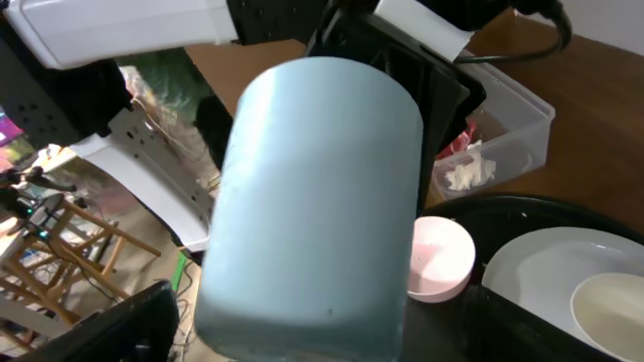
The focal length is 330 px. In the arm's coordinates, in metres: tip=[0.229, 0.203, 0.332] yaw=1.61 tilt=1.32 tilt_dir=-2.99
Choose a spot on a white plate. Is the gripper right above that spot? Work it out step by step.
White plate: pixel (541, 264)
Going straight down, the gripper lands at: (318, 300)
Error right in the image ≈ 0.153 m
Error up in the image ≈ 0.189 m
Image right, in the arm's axes = (cos(yaw), sin(yaw)) = (cos(1.61), sin(1.61)) = (-0.039, 0.999)
Image up, in the arm's axes = (-sin(yaw), cos(yaw)) = (-0.999, -0.039)
Move = error right × image right + error up × image up = 0.153 × (-0.039, 0.999) + 0.189 × (-0.999, -0.039) = (-0.195, 0.145) m
Target = tip + move = (0.229, 0.203) + (-0.195, 0.145) = (0.034, 0.348) m
Distance to move = √((-0.195)² + 0.145²) = 0.243 m
Lined up (within 0.02 m)? 0.243 ≥ 0.02, so no
